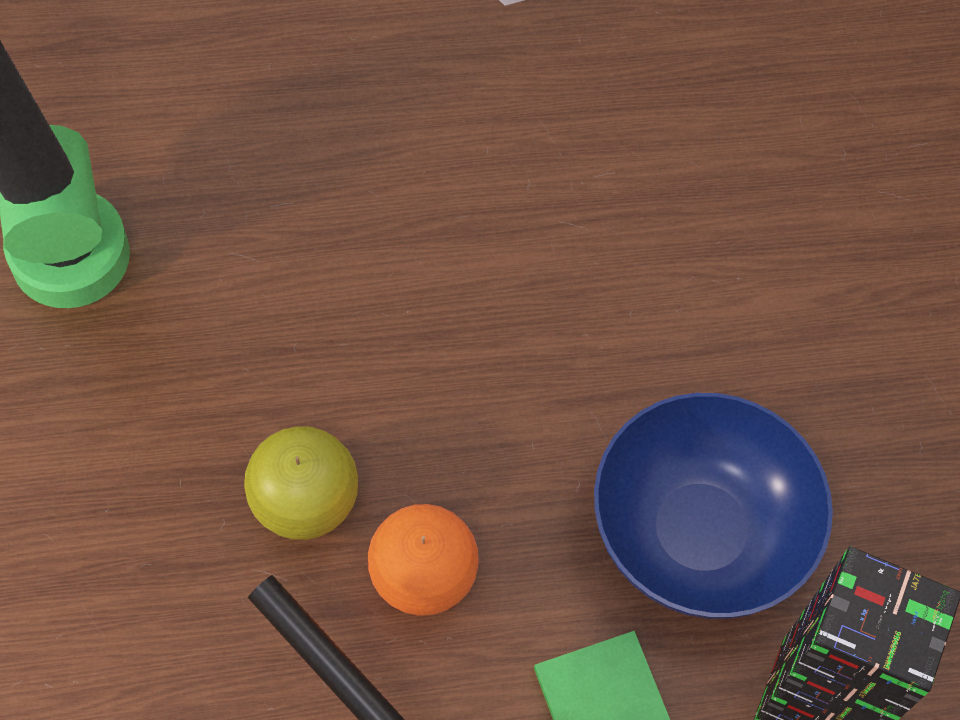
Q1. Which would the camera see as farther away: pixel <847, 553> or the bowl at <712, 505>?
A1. The bowl at <712, 505>, by depth.

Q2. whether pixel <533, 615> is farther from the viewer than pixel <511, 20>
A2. No

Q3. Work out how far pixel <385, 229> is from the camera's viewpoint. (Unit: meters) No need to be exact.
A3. That's 1.3 m.

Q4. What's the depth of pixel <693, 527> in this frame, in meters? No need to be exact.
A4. Somewhere near 1.2 m.

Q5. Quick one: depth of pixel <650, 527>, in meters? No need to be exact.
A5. I'd estimate 1.2 m.

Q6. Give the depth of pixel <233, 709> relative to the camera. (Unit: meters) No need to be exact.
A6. Looks like 1.2 m.

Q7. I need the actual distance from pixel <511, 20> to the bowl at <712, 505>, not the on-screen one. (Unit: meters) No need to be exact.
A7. It comes to 0.5 m.

